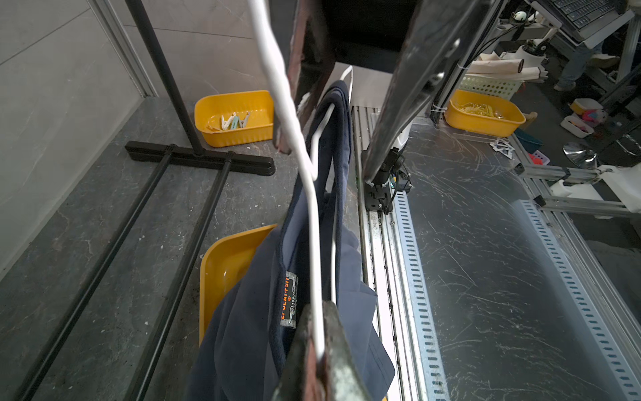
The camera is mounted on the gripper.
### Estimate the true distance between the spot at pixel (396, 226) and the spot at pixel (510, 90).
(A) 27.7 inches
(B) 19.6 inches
A

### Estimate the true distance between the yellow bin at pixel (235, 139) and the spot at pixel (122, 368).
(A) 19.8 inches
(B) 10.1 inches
A

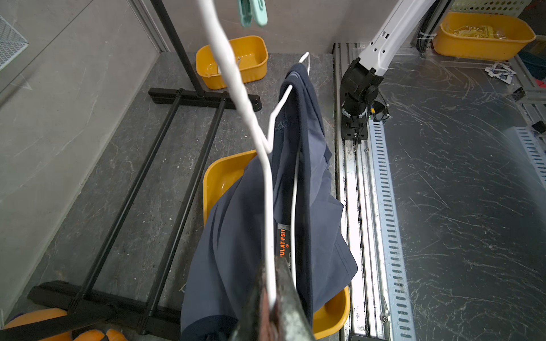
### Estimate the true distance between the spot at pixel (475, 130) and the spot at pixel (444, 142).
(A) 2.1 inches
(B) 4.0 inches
B

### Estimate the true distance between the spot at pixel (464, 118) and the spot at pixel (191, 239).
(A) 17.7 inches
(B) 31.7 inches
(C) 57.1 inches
B

